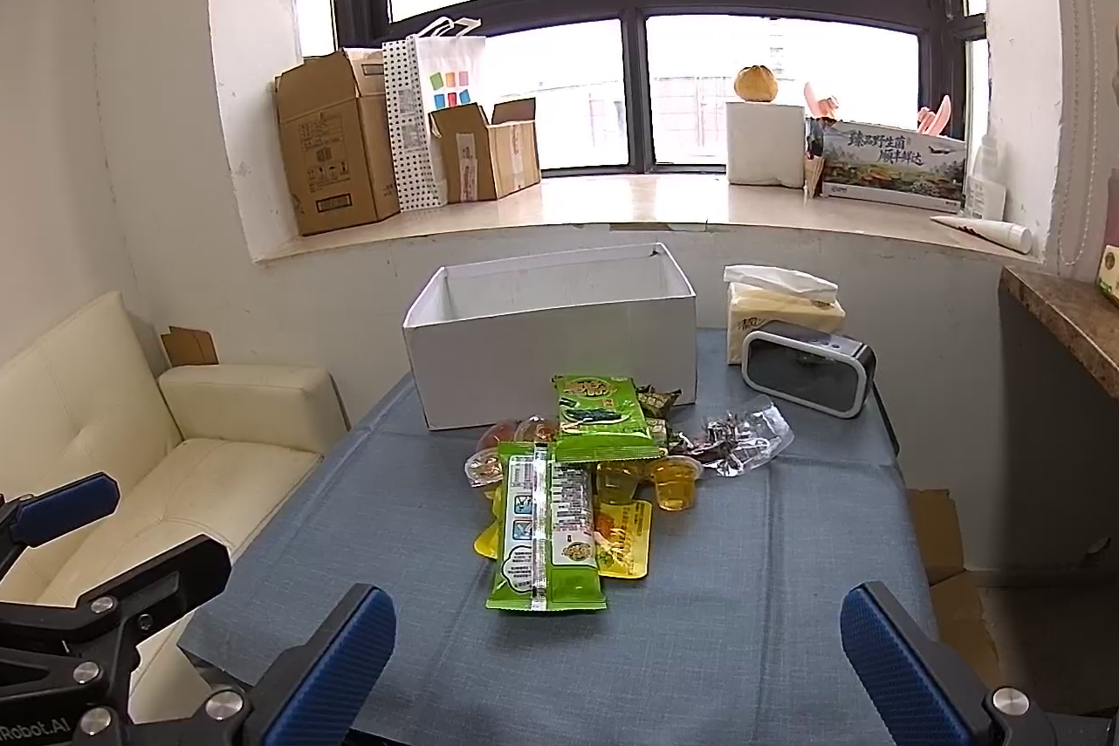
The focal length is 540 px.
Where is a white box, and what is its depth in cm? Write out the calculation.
Pixel: (494, 329)
Endpoints: (408, 351), (696, 319)
Size in the image = √((696 - 408)² + (351 - 319)²) = 290 px
Actual size ≈ 28.3 cm
Depth = focal length × actual size / size in the image = 540 × 28.3 / 290 = 52.7 cm
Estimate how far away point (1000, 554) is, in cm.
92.7
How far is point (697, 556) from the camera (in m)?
0.388
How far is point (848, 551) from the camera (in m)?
0.374
